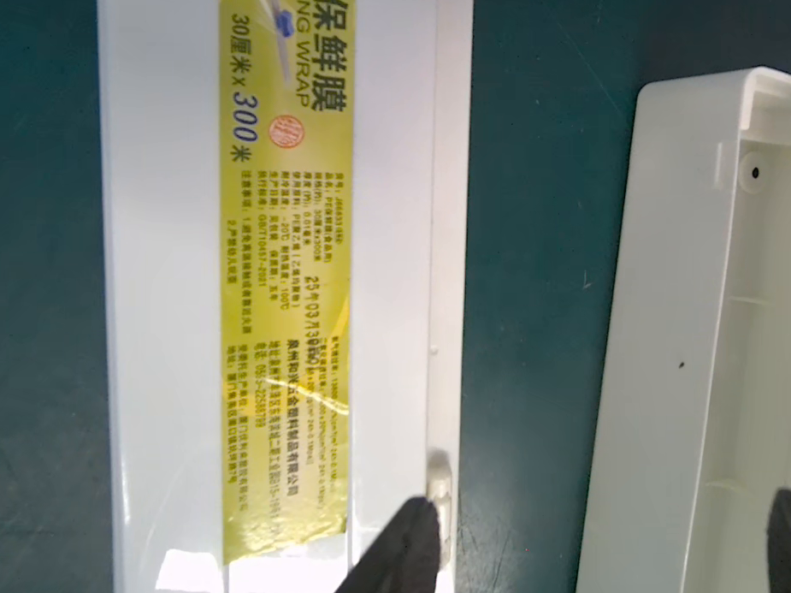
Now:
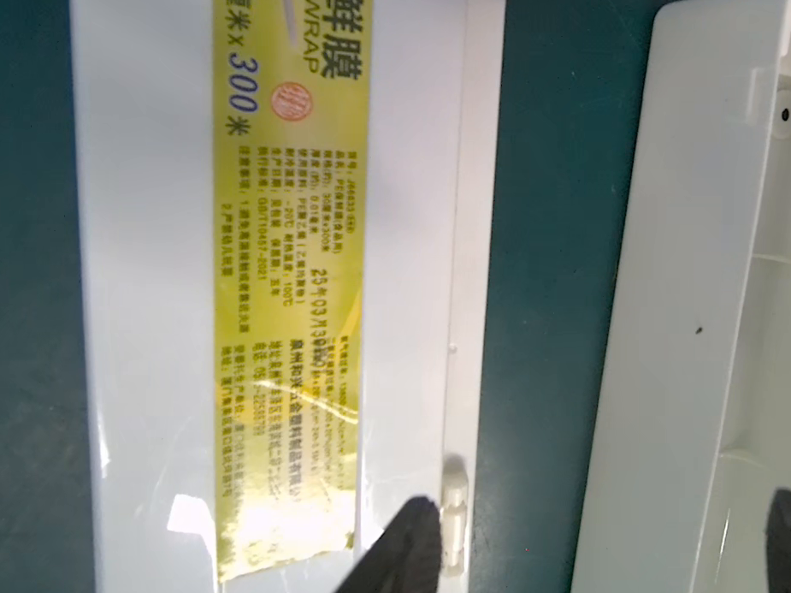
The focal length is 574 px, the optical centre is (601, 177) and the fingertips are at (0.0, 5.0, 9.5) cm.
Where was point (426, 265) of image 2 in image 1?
[407, 274]
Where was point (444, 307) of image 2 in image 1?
[424, 312]
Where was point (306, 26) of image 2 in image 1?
[298, 68]
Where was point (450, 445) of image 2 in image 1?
[434, 440]
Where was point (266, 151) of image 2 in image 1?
[265, 175]
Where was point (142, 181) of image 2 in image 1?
[158, 204]
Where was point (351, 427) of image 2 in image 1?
[342, 419]
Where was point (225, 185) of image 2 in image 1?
[229, 204]
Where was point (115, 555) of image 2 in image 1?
[132, 541]
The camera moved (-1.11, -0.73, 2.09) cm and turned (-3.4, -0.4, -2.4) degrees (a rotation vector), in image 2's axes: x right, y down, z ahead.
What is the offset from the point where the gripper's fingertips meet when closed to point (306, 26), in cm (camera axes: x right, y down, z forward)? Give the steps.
In image 1: (298, 68)
Lens distortion: small
With the camera's turn undone = (298, 68) rotated by (3.4, 0.4, 2.4) degrees = (305, 20)
Parallax in y = 20 - 26 = -6 px, too small to triangulate
Depth by eye ≈ 12.3 cm
Right of the camera ≈ -6.3 cm
Down from the camera ≈ -3.0 cm
From the fingertips = (right, down, depth) - fingertips = (-6.3, -3.0, 12.3) - (0.0, 5.0, 9.5) = (-6.3, -8.0, 2.8) cm
Between the fingers? no
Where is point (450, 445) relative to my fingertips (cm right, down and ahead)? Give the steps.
In image 1: (434, 440)
Lens distortion: small
With the camera's turn undone = (434, 440) rotated by (3.4, 0.4, 2.4) degrees = (432, 392)
Parallax in y = 392 - 445 = -53 px
Pixels from centre = 392 - 177 = 215 px
Depth = (focal length × move down - pixels from centre × move ahead) / parallax = (574 × (-0.73) - 215 × 2.09) / (-53) = (-419.02 - 449.35) / (-53) = -868.37 / (-53) = 16.4 cm
Right of the camera ≈ -4.3 cm
Down from the camera ≈ 7.1 cm
From the fingertips = (right, down, depth) - fingertips = (-4.3, 7.1, 16.4) - (0.0, 5.0, 9.5) = (-4.3, 2.1, 6.9) cm
Between the fingers? no
